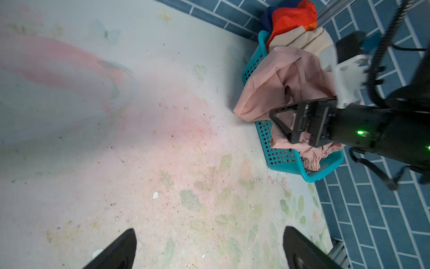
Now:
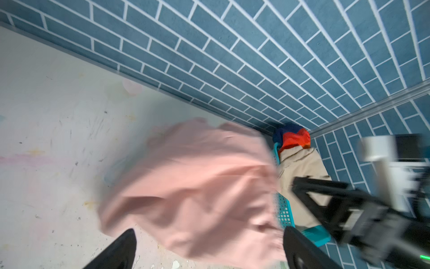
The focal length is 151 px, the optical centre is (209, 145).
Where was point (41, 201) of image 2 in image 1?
out of view
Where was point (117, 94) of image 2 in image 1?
out of view
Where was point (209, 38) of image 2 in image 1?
out of view
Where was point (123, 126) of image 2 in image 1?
out of view
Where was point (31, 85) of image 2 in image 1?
out of view
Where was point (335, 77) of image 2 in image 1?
out of view
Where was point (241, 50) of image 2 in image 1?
out of view
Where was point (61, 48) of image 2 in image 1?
out of view
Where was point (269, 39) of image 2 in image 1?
out of view
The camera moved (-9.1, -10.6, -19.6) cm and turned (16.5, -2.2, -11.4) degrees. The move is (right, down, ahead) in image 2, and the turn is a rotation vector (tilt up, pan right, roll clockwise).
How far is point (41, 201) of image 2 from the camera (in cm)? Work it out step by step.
Same point in image 1: out of view, so can't triangulate
Depth by eye ≈ 27.4 cm
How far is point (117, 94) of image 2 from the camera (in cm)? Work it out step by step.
Same point in image 1: out of view, so can't triangulate
Depth by eye ≈ 41.7 cm
